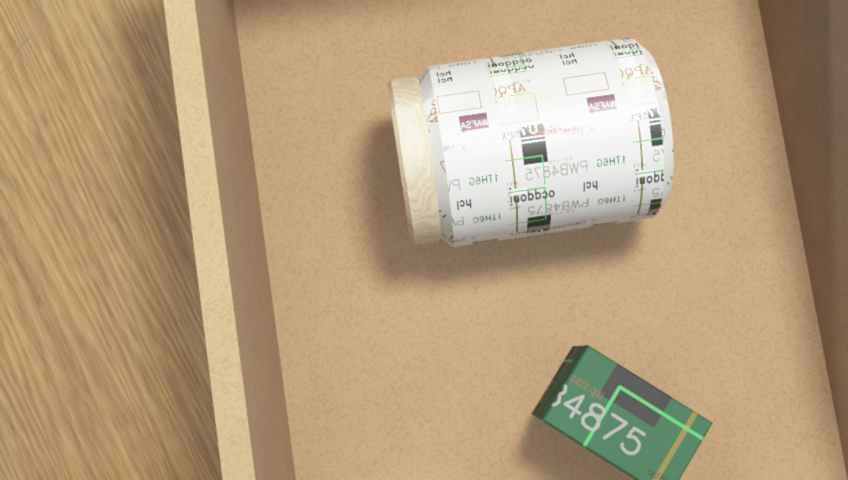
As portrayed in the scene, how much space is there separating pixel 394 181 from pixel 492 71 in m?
0.10

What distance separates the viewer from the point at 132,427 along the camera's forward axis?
21.33 inches

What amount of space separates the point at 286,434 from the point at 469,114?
0.604 feet

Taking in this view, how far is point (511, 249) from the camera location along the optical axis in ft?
1.79

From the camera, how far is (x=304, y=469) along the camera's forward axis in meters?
0.54

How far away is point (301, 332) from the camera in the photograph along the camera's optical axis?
0.54 meters

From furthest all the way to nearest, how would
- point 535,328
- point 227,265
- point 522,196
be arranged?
point 535,328 > point 522,196 > point 227,265

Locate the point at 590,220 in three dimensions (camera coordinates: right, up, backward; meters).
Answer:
(0.077, 0.009, -0.493)

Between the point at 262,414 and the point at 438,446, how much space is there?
112 millimetres

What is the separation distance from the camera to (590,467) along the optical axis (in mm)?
535

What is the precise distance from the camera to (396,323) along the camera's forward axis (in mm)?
543

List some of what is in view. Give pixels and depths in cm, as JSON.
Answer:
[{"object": "jar", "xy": [533, 143], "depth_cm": 46.6}]

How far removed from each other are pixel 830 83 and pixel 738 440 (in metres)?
0.18

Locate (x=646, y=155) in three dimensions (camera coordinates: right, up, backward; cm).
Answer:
(9.8, 3.7, -46.9)

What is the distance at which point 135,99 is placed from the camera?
561 mm

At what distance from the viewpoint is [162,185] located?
55.5 cm

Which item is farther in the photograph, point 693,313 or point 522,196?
point 693,313
